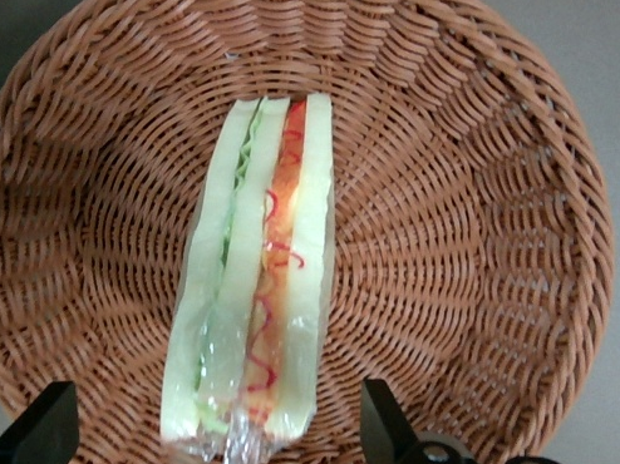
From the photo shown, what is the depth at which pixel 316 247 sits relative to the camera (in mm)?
184

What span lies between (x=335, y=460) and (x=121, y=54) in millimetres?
236

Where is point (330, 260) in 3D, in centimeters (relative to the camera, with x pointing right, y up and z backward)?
(0.8, -1.2, -20.0)

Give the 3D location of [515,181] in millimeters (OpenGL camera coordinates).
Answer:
(95, 24, -232)

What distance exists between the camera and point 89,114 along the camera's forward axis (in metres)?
0.223

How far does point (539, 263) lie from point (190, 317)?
0.165m

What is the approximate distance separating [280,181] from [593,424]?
242mm

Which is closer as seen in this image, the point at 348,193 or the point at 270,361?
the point at 270,361

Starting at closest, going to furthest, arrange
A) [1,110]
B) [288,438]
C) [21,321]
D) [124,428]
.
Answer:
[288,438], [1,110], [21,321], [124,428]

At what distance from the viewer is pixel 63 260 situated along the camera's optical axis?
24.9 centimetres

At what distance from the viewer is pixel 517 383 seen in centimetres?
24.1

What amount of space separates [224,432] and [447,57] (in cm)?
17.2

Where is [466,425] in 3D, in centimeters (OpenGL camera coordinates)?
(8.0, -10.0, -25.4)

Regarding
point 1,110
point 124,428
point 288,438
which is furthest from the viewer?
point 124,428

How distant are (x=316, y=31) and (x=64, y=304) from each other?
0.190 metres

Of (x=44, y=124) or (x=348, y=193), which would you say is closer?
(x=44, y=124)

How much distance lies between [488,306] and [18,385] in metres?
0.242

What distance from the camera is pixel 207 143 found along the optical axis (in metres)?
0.244

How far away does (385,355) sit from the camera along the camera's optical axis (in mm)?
270

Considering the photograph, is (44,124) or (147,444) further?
(147,444)

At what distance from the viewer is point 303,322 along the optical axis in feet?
0.549

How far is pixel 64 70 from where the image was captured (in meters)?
0.199

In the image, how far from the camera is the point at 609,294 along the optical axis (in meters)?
0.217
